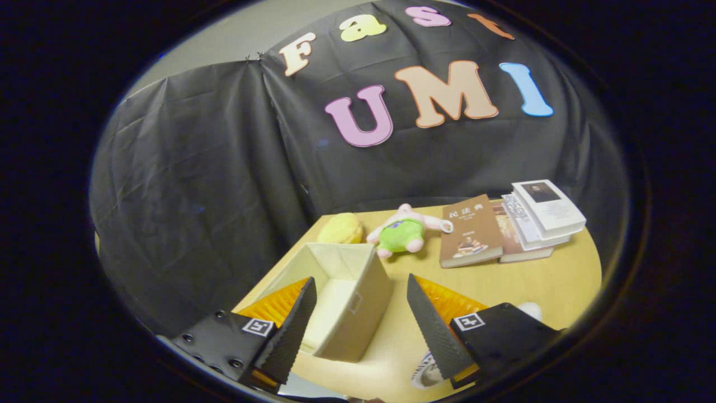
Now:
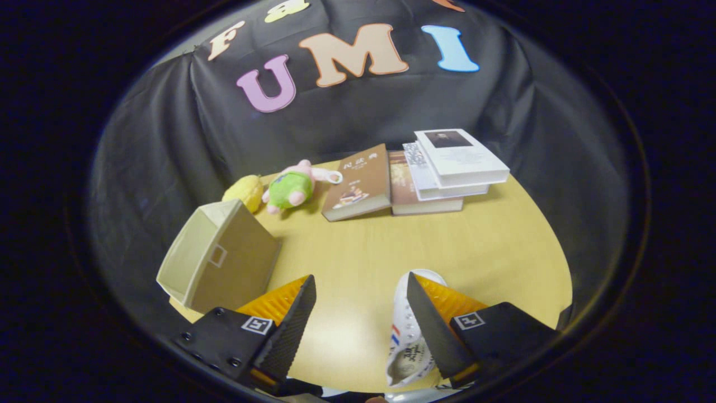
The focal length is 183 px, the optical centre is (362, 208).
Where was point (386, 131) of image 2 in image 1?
[478, 178]
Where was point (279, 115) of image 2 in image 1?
[373, 151]
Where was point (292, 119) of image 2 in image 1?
[386, 157]
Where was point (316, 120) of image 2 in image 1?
[412, 161]
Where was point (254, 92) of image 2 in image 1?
[346, 122]
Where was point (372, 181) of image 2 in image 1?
[486, 233]
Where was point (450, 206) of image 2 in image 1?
[543, 253]
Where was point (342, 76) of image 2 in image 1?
[441, 118]
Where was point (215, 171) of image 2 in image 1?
[298, 199]
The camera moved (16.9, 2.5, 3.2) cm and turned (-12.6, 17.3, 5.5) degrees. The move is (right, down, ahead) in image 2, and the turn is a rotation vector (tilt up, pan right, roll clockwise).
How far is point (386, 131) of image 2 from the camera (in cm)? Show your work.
Match in image 1: (478, 178)
Lens distortion: too large to triangulate
Estimated depth ≈ 72.1 cm
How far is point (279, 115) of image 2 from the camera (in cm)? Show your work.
Match in image 1: (373, 151)
Lens distortion: too large to triangulate
Estimated depth ≈ 70.0 cm
